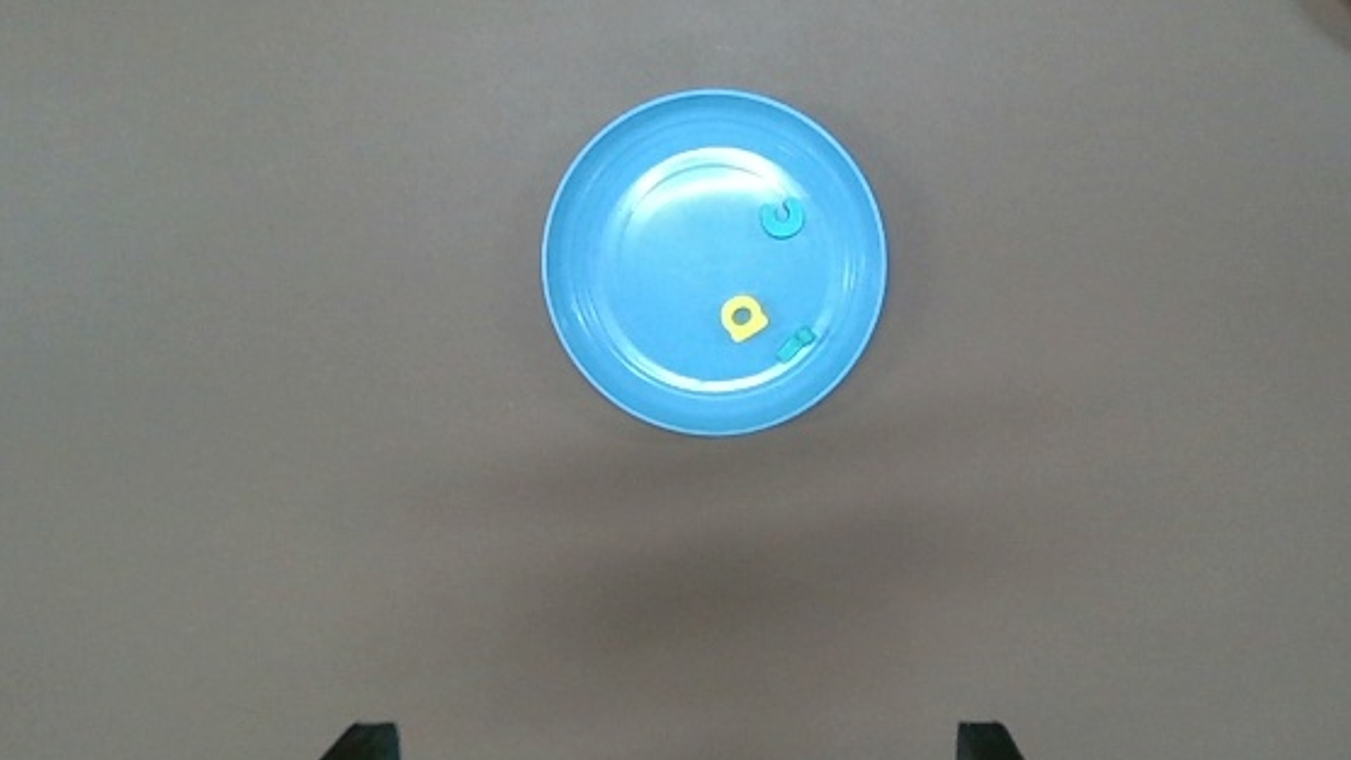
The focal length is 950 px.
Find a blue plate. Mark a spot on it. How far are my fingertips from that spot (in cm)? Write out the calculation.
Where the fingertips would meet: pixel (682, 742), depth ~ 16.4 cm
Blue plate: pixel (649, 278), depth ~ 55.9 cm
Ahead = object depth - fingertip depth = 55.9 - 16.4 = 39.5 cm
Right of the fingertips ~ -4.4 cm
Down from the fingertips ~ -12.7 cm
Straight-line distance = sqrt(ahead**2 + right**2 + down**2) = sqrt(39.5**2 + (-4.4)**2 + (-12.7)**2) = 41.7 cm
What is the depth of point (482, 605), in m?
0.599
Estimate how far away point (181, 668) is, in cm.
60.3
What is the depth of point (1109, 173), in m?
0.559
